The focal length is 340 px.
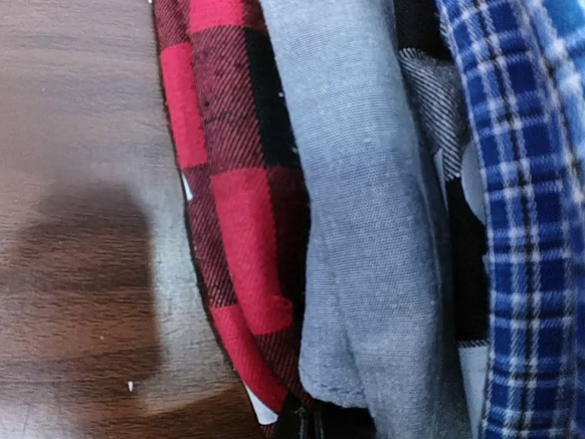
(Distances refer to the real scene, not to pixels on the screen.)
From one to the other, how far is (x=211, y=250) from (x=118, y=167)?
3.6 centimetres

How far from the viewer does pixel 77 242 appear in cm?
7.8

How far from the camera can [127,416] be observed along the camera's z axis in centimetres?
7.7

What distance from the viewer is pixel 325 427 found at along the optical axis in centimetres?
6.8

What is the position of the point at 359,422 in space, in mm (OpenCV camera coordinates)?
(15, 47, 68)

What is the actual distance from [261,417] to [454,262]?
73 mm

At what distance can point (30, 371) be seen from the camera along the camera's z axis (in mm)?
66

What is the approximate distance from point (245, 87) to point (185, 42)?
0.033 m

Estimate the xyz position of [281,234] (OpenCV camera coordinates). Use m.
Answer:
(-0.002, 0.003, 0.074)

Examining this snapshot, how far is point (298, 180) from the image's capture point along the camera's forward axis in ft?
0.247

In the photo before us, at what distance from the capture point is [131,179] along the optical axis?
8.8cm

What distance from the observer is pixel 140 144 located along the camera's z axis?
90 mm

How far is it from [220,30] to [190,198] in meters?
0.045

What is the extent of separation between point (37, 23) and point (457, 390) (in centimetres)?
15.4

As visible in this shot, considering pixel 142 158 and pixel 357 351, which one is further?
pixel 142 158

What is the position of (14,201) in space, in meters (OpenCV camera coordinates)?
(-0.075, -0.005, 0.070)

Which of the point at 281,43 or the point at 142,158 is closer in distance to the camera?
the point at 281,43

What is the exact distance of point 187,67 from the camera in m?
0.087

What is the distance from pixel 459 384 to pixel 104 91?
0.120 metres

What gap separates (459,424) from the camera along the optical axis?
0.202 ft

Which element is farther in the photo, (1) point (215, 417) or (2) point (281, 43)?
(1) point (215, 417)
